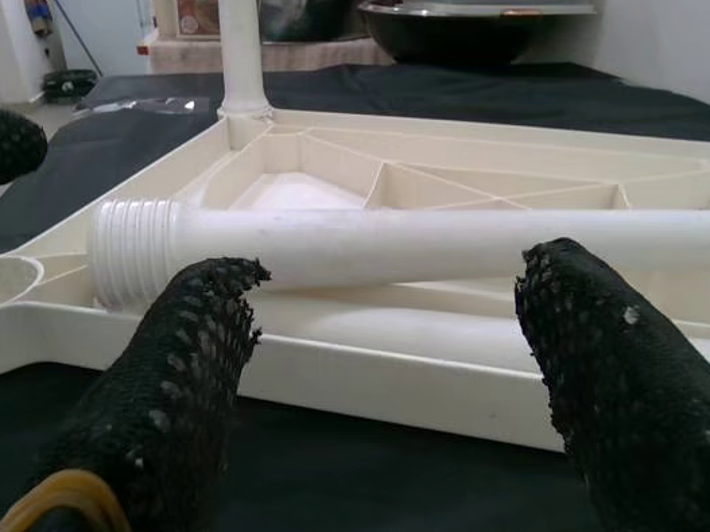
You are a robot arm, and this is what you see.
What distance is there between pixel [664, 399] and pixel [167, 28], in centimeters?
111.5cm
Who's farther from the camera here, pixel [143, 406] or pixel [167, 28]?
pixel [167, 28]
What's farther from the viewpoint: pixel [284, 420] or pixel [664, 399]?
pixel [284, 420]
